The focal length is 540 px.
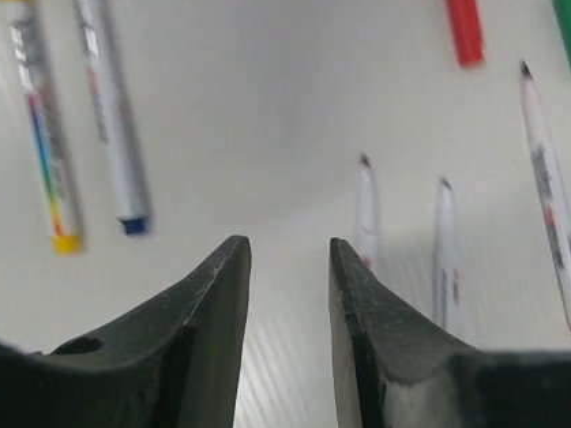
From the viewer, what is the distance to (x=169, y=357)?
7.3 centimetres

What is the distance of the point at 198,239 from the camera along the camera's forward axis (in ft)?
0.75

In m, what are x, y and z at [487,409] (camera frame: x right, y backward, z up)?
(0.012, -0.032, -0.012)

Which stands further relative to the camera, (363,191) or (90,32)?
(363,191)

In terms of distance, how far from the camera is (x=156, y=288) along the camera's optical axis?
0.755ft

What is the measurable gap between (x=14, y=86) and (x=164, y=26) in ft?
0.21

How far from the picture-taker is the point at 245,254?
0.480ft

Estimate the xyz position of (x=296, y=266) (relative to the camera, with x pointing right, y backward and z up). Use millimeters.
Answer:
(5, -236, -23)

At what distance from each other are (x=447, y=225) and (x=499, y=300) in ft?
0.15

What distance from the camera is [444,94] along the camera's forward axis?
0.23 meters

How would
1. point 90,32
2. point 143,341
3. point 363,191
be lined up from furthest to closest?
1. point 363,191
2. point 90,32
3. point 143,341

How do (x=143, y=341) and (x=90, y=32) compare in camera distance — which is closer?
(x=143, y=341)

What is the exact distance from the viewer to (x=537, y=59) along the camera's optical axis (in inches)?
9.33

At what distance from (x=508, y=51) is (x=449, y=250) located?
95 mm

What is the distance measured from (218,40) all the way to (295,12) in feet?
0.11

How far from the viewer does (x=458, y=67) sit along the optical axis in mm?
233

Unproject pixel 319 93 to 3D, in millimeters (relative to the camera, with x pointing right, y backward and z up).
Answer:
(15, -227, 52)

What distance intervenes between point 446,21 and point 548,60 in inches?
2.10

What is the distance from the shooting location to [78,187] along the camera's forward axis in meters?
0.22

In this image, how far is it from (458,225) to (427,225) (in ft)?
0.05

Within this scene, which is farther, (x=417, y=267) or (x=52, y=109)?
(x=417, y=267)

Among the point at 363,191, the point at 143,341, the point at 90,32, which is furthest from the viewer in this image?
the point at 363,191

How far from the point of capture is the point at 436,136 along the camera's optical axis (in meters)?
0.24
